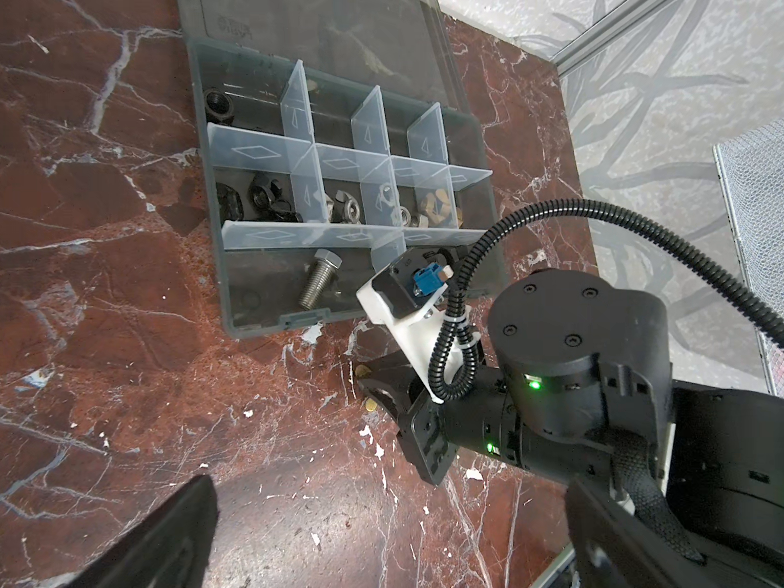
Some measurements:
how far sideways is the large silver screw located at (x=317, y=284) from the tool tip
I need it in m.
0.063 meters to the left

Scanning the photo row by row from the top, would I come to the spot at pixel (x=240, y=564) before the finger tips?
No

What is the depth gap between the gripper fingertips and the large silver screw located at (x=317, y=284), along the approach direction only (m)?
Roughly 0.211 meters

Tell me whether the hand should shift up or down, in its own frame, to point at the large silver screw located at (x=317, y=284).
Down

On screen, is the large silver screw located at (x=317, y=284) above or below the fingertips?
Above

